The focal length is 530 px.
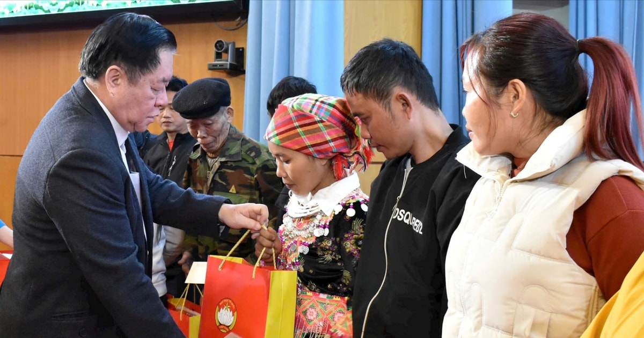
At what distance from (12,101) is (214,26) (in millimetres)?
2088

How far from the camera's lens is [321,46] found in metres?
2.96

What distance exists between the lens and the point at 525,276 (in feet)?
3.14

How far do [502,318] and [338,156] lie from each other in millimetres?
932

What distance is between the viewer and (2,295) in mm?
1502

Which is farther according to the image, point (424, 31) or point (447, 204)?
point (424, 31)

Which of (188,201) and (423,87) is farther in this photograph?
(188,201)

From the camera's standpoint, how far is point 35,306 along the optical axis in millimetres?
1406

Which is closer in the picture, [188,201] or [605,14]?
[188,201]

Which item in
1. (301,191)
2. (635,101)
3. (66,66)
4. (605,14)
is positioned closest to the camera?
(635,101)

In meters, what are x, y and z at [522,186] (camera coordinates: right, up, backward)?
(0.39, -0.03, -1.03)

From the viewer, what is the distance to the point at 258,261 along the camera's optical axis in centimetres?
168

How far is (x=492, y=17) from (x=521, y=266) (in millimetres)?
2001

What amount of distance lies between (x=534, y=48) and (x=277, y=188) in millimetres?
1438

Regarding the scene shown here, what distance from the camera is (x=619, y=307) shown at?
758mm

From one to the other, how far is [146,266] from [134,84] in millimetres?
545

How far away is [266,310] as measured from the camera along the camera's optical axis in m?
1.56

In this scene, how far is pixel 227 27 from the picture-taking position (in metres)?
3.73

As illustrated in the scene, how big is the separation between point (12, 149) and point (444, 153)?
432 cm

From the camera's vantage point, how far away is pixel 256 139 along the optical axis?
321 centimetres

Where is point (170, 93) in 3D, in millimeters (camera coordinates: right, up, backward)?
(-946, 470, -3330)

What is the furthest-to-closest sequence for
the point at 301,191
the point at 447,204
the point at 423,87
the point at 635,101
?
1. the point at 301,191
2. the point at 423,87
3. the point at 447,204
4. the point at 635,101

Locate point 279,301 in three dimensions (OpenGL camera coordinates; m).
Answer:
(-0.12, -0.39, -1.58)
